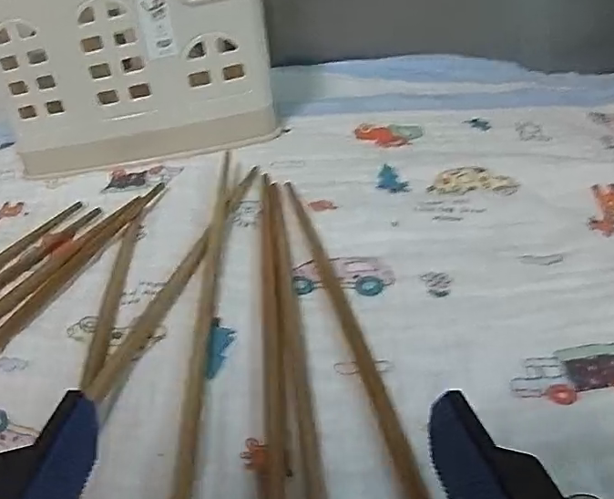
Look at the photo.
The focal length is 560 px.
1. Along the viewing direction, how far away is the spot at (181, 159) in cm?
Roughly 36.9 cm from the viewpoint.
2. Looking at this photo, is the spot at (29, 338) farther from the camera than the spot at (564, 149)? Write 1 for yes and 0 for no.
0
3. What's the 3D distance the spot at (21, 464) to the spot at (29, 338) in cm?
roughly 19.4 cm
4. What distance is the spot at (58, 156) from the camera at in cm?
Maybe 36.5 cm.
5. Checking: how far is the spot at (21, 464) from my camera right now in cm?
7.8 cm from the camera.
6. depth check: the spot at (454, 370) vs the spot at (534, 178), which is farther
The spot at (534, 178).
